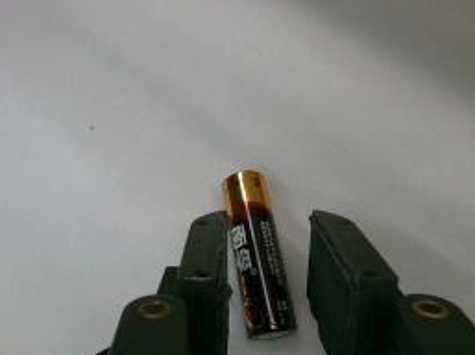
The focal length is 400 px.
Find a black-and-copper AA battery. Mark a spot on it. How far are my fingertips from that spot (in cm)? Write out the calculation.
Where the fingertips would meet: pixel (267, 243), depth ~ 11.2 cm
Black-and-copper AA battery: pixel (267, 307), depth ~ 10.7 cm
Ahead = object depth - fingertip depth = 10.7 - 11.2 = -0.5 cm
Right of the fingertips ~ 0.0 cm
Down from the fingertips ~ 1.7 cm
Distance = sqrt(ahead**2 + right**2 + down**2) = sqrt((-0.5)**2 + 0.0**2 + 1.7**2) = 1.8 cm
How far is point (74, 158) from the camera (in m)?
0.147
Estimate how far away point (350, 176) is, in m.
0.132
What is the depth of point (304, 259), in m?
0.123
